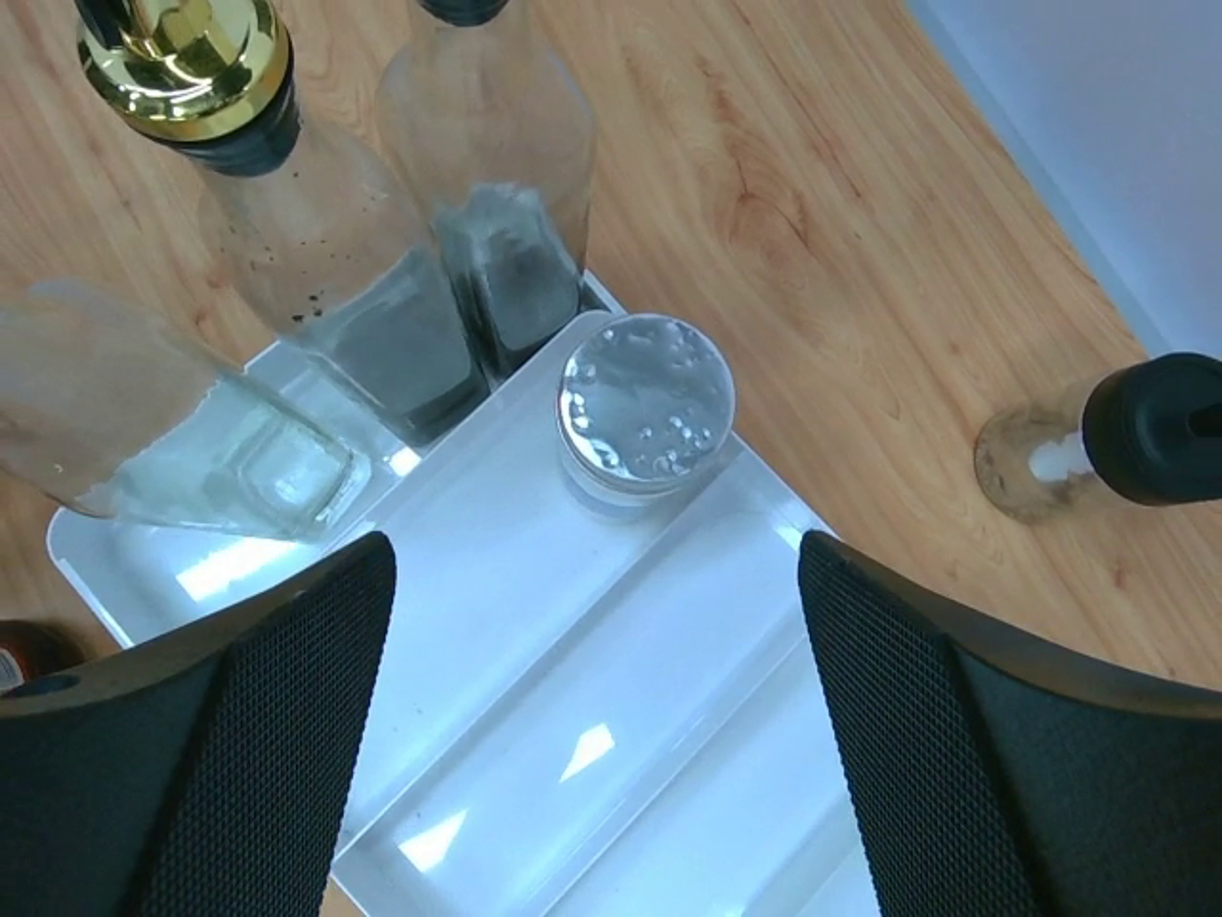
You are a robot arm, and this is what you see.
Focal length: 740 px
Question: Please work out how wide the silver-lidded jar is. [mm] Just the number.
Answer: 59

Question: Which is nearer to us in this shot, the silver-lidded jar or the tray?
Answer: silver-lidded jar

